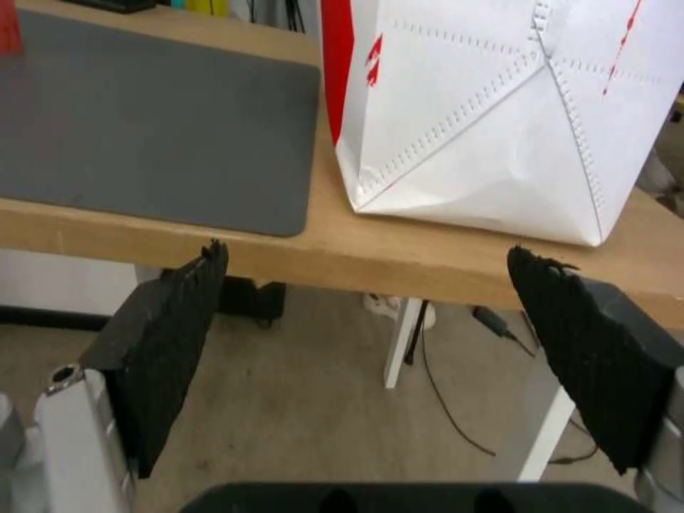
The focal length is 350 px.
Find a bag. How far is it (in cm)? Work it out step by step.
Location: (509, 116)
Edge pixels: (330, 122), (662, 122)
Apparent span = 662 - 330 = 332 px
True span ≈ 22.1 cm
Depth = focal length · true span / apparent span = 350 · 22.1 / 332 = 23.3 cm
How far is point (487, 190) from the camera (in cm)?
23.4
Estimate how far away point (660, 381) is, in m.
0.07
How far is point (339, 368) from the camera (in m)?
1.13
